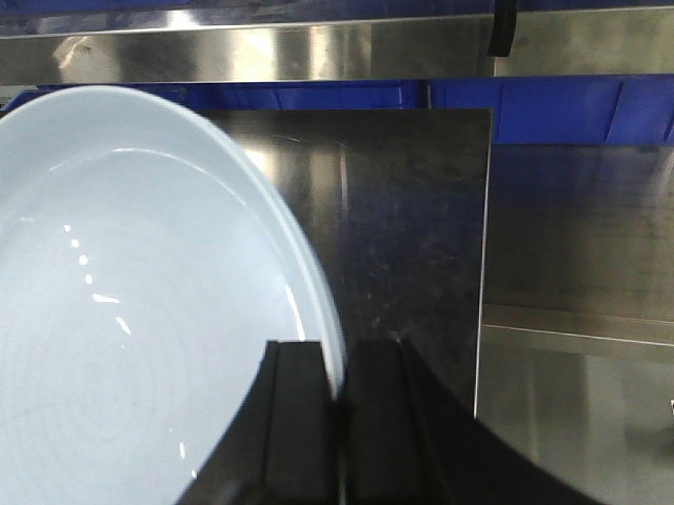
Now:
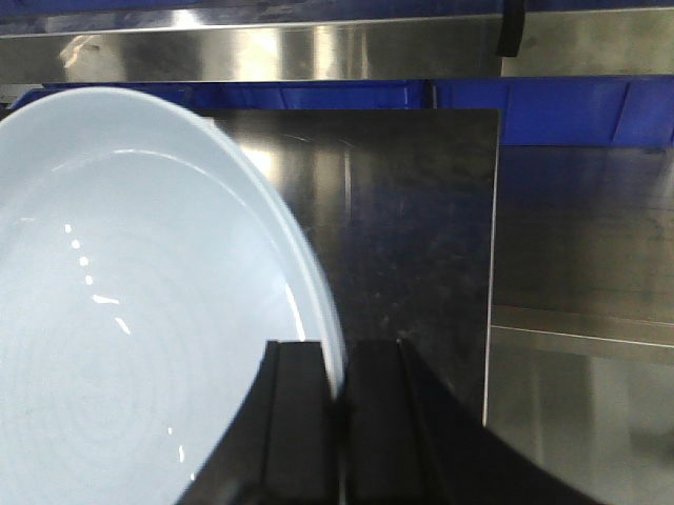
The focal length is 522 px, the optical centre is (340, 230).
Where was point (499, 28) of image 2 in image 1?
[491, 28]
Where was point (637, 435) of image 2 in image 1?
[631, 432]
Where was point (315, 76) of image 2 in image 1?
[308, 76]
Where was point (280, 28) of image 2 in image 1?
[273, 29]
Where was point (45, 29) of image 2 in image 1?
[37, 31]
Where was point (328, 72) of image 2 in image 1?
[321, 72]
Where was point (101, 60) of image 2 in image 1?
[93, 61]
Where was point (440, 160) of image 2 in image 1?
[433, 160]
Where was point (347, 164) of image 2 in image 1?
[339, 165]
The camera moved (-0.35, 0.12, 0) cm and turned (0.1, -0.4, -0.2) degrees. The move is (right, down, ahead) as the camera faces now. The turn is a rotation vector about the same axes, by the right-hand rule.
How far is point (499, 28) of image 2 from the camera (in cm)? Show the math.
Match in image 1: (491, 28)
Lens distortion: small
With the camera's turn undone = (491, 28) rotated by (-0.1, 0.4, 0.2) degrees = (496, 29)
Disparity in x = 496 - 499 = -3 px, too small to triangulate
Estimated depth ≈ 43.3 cm
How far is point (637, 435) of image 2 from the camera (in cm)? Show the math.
Match in image 1: (631, 432)
Lens distortion: small
With the camera's turn undone = (631, 432) rotated by (-0.1, 0.4, 0.2) degrees = (635, 435)
Disparity in x = 635 - 637 = -2 px, too small to triangulate
Estimated depth ≈ 105.5 cm
